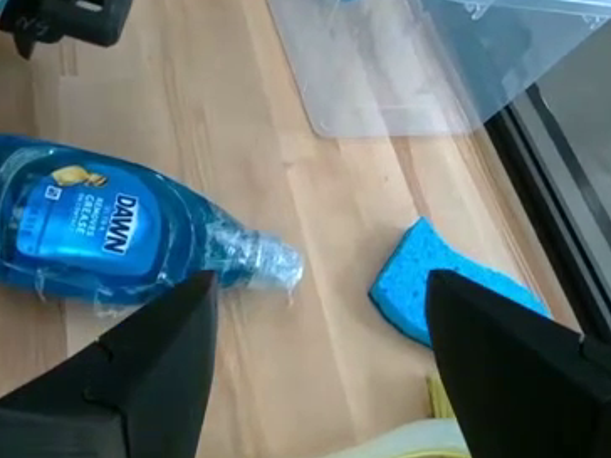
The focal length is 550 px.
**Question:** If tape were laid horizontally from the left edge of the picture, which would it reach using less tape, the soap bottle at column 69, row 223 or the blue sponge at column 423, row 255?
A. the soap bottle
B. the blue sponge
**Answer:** A

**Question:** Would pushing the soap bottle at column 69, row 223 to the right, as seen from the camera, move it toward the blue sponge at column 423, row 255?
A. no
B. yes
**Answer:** B

